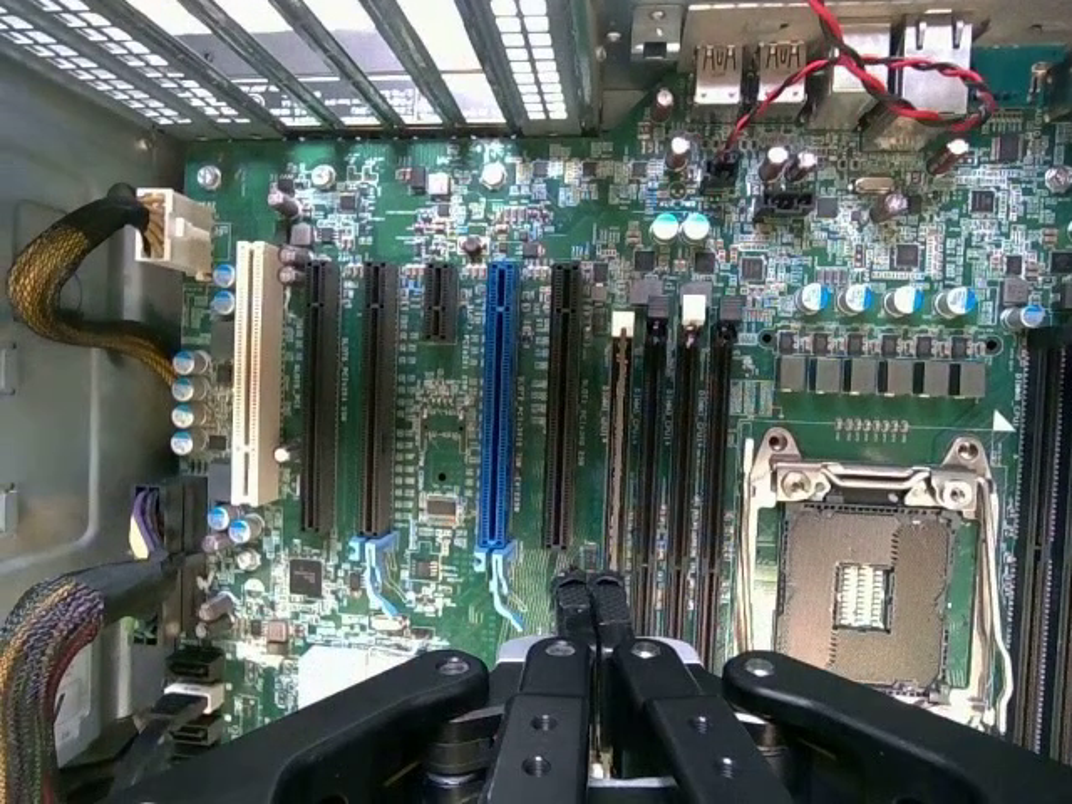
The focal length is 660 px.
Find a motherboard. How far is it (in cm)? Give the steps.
Position in the image: (489, 367)
Edges: (176, 395), (1025, 390)
Size in the image = √((1025 − 176)² + (395 − 390)²) = 849 px
True size ≈ 27.0 cm
Depth = focal length × true size ÷ size in the image = 660 × 27.0 ÷ 849 = 21.0 cm
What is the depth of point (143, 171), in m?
0.22
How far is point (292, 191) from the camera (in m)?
0.22
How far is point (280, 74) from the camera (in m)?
0.18
